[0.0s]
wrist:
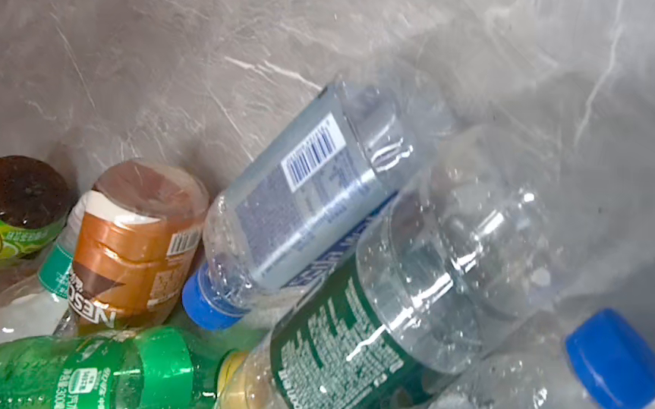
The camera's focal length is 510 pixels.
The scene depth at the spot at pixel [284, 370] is 0.206 m.
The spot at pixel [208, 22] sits 0.383 m from the camera.
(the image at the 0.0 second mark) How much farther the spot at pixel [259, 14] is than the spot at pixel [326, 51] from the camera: 0.046 m.
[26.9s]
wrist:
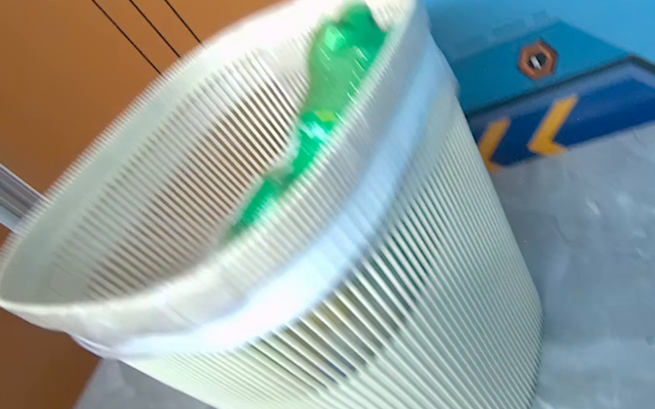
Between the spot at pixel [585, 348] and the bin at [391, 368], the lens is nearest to the bin at [391, 368].
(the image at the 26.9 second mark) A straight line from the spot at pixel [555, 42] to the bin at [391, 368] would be 0.384 m long.
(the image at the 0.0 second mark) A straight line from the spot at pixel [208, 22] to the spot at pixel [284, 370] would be 0.257 m long.
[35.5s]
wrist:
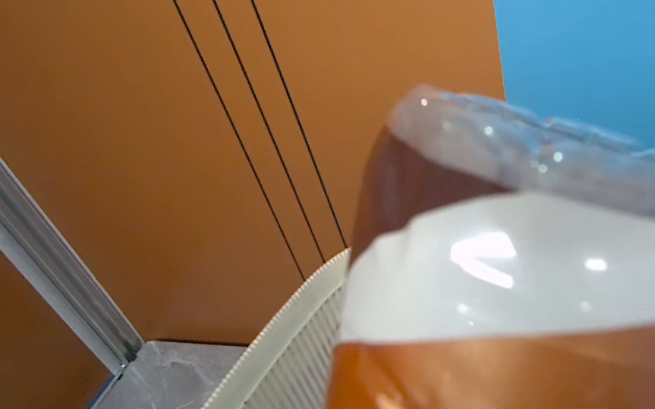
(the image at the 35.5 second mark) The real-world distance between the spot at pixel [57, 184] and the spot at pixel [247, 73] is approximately 0.329 m.
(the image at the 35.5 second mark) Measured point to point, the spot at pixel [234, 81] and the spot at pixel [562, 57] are 0.302 m apart.
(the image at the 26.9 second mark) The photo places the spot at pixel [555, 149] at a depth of 0.572 m.
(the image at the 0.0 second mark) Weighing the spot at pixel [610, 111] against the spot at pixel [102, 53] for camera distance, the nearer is the spot at pixel [610, 111].
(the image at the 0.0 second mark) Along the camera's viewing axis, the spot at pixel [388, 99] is 0.197 m out.
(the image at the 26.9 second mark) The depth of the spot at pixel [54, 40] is 0.679 m.
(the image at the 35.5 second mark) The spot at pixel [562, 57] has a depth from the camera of 0.372 m.
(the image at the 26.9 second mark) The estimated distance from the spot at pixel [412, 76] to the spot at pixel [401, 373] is 0.153 m.
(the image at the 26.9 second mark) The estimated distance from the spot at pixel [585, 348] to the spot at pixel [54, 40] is 0.649 m.
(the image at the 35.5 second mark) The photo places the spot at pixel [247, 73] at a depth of 0.507 m.
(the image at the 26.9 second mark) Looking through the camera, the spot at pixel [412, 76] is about 0.273 m away.
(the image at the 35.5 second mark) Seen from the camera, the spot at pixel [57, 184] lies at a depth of 0.719 m.
